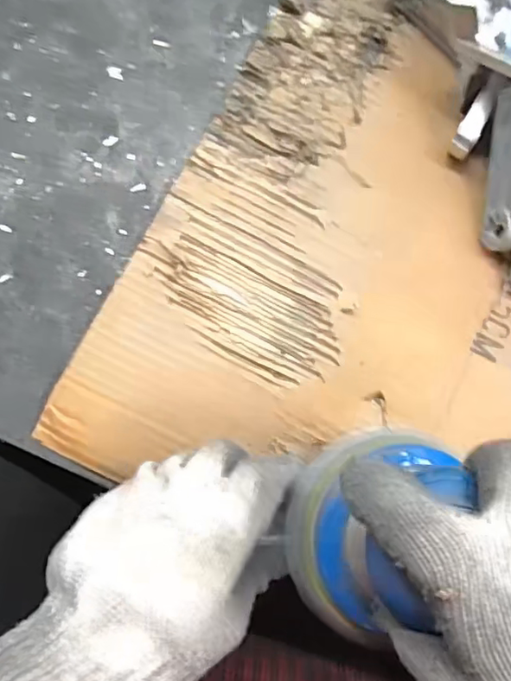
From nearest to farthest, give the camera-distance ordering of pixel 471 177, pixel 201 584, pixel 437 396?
pixel 201 584 < pixel 437 396 < pixel 471 177

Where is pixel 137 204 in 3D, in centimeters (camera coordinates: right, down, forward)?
(-7.1, -8.2, 37.5)

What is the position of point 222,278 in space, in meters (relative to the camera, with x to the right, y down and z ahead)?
(-0.019, -0.036, 0.359)

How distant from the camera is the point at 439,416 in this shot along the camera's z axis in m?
0.334

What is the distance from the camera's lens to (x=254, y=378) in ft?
1.126

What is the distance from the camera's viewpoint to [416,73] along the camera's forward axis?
387mm

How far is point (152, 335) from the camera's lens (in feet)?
1.131

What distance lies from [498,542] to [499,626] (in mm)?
31

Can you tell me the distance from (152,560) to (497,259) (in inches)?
11.03

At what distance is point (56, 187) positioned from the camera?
37.7 cm

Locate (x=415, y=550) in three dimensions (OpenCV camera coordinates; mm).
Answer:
(60, 79, 195)

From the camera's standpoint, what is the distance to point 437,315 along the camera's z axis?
1.162 feet

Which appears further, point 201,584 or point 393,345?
point 393,345

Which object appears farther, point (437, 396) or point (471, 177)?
point (471, 177)

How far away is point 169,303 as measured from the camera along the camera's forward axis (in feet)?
1.153

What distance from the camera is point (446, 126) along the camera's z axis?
378 millimetres

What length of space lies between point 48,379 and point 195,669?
0.621ft

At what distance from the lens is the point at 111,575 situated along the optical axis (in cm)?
23.7

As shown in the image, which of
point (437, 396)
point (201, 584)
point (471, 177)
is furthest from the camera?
point (471, 177)

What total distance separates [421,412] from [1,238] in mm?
275

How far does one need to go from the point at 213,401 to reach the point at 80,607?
139mm

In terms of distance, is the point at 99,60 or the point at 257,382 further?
the point at 99,60

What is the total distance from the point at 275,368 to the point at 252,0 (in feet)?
0.820
